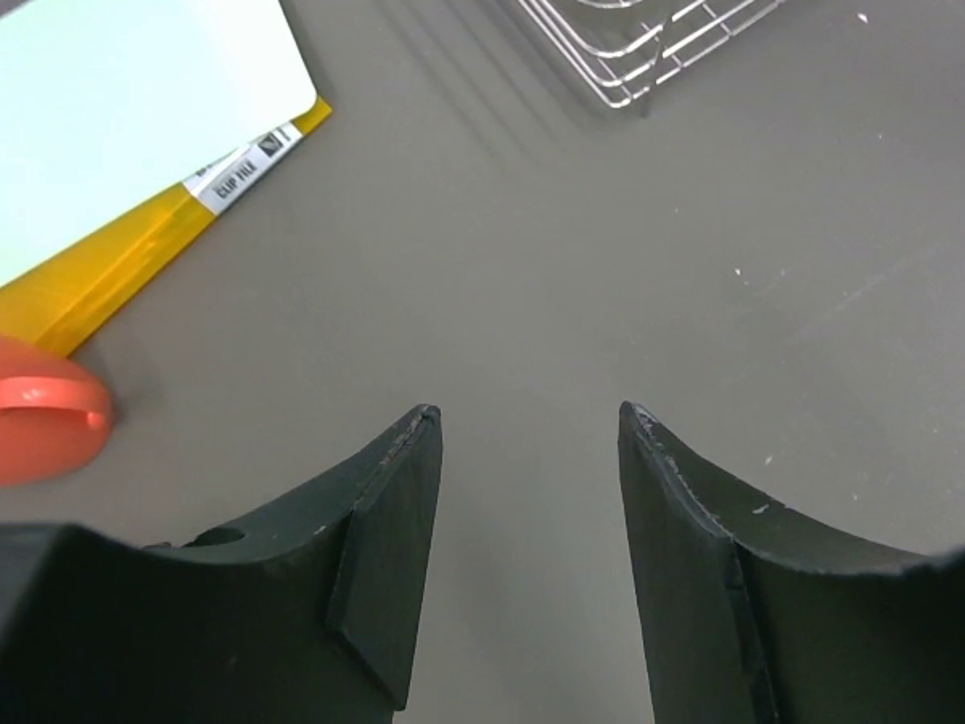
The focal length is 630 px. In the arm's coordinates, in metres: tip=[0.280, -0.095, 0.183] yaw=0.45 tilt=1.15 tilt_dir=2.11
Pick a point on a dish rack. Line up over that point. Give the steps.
Dish rack: pixel (631, 16)
Going straight down, the gripper lands at: (596, 468)
Gap right in the picture ≈ 0.027 m
Gap up in the picture ≈ 0.248 m
Picture right, in the arm's axes = (cos(yaw), sin(yaw)) = (cos(0.45), sin(0.45)) = (0.900, 0.435)
Picture up, in the arm's axes = (-sin(yaw), cos(yaw)) = (-0.435, 0.900)
Move = gap right · picture right + gap up · picture up = 0.027 · (0.900, 0.435) + 0.248 · (-0.435, 0.900) = (-0.084, 0.235) m
Target = tip + move = (0.280, -0.095) + (-0.084, 0.235) = (0.196, 0.140) m
Distance to move = √((-0.084)² + 0.235²) = 0.250 m
Lined up to begin with (within 0.02 m)? 0.250 ≥ 0.02, so no
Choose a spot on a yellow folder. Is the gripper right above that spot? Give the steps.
Yellow folder: pixel (55, 306)
Going straight down, the gripper lands at: (596, 468)
Gap right in the picture ≈ -0.309 m
Gap up in the picture ≈ 0.092 m
Picture right, in the arm's axes = (cos(yaw), sin(yaw)) = (cos(0.45), sin(0.45)) = (0.900, 0.435)
Picture up, in the arm's axes = (-sin(yaw), cos(yaw)) = (-0.435, 0.900)
Move = gap right · picture right + gap up · picture up = -0.309 · (0.900, 0.435) + 0.092 · (-0.435, 0.900) = (-0.318, -0.052) m
Target = tip + move = (0.280, -0.095) + (-0.318, -0.052) = (-0.038, -0.147) m
Distance to move = √((-0.318)² + (-0.052)²) = 0.322 m
Lined up (within 0.02 m)? 0.322 ≥ 0.02, so no
